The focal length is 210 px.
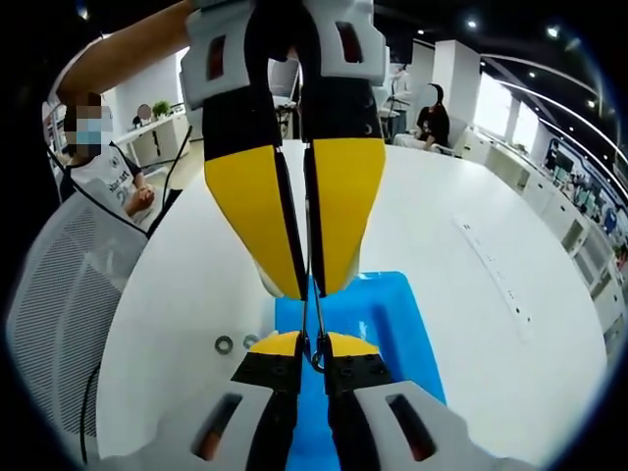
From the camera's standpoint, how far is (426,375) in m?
0.12

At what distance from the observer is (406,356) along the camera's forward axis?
154 mm

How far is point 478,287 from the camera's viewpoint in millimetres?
232

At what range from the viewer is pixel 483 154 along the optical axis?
2.04 m

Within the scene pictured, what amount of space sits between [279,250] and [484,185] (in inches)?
30.41

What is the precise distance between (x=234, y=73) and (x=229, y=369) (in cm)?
21.6

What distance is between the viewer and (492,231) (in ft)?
1.10

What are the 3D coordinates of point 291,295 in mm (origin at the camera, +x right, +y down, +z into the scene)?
(-8, 18, 65)

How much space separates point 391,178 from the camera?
46.3 cm

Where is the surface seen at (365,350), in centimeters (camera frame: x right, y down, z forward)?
(2.2, 5.0, 8.3)

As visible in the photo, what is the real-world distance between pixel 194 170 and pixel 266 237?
279.6 cm

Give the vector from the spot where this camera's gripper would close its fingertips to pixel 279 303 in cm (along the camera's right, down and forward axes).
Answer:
(-3.5, -0.8, 4.1)

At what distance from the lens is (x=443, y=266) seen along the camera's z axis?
26.3 cm

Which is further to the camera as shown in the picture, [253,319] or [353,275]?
[253,319]

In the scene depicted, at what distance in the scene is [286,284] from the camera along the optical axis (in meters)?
0.06

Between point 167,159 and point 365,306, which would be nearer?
point 365,306

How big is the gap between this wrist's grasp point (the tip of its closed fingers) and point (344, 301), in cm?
8.4

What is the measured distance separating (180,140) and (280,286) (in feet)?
11.94

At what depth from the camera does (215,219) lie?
322 mm

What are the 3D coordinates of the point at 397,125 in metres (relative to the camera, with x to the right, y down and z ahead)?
(0.948, -1.330, 2.010)

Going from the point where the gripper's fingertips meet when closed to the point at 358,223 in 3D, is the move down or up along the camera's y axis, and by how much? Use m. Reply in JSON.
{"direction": "up", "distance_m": 0.067}

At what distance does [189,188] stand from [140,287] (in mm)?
272

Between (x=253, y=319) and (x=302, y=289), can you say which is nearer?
(x=302, y=289)

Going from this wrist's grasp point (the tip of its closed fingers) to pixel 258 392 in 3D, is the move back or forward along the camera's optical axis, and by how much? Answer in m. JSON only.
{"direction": "back", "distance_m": 0.071}

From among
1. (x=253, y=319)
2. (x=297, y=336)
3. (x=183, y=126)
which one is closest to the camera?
(x=297, y=336)

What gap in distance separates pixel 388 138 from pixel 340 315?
238.7cm

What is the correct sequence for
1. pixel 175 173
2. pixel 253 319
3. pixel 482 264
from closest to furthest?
pixel 253 319 < pixel 482 264 < pixel 175 173
